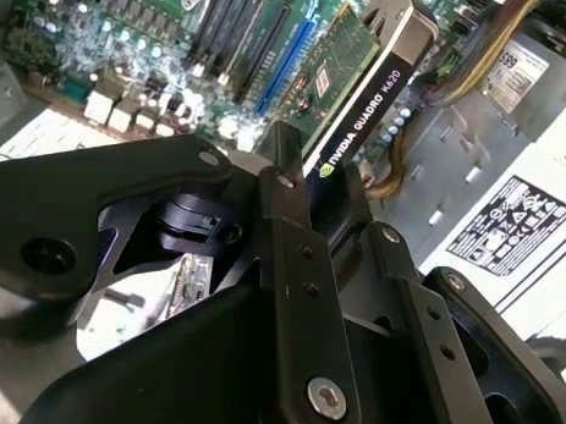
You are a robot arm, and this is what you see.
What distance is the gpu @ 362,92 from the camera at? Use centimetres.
13.9 centimetres
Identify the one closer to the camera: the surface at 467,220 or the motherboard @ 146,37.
the surface at 467,220
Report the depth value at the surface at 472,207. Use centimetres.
29.2 centimetres
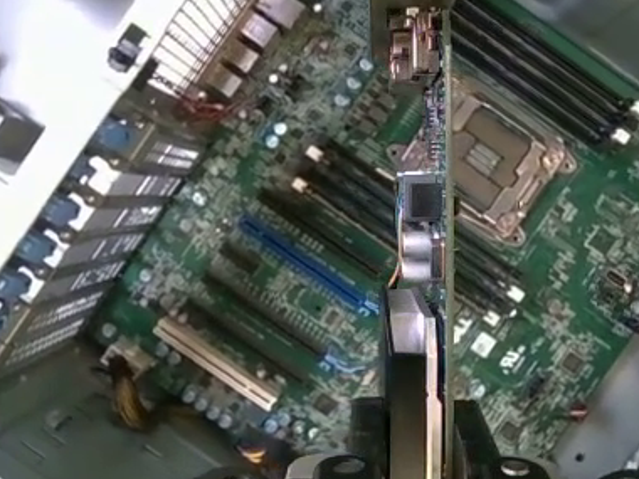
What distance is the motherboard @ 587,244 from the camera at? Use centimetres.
40.3 centimetres
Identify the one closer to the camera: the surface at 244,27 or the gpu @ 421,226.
the gpu @ 421,226
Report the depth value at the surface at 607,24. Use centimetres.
34.8 centimetres
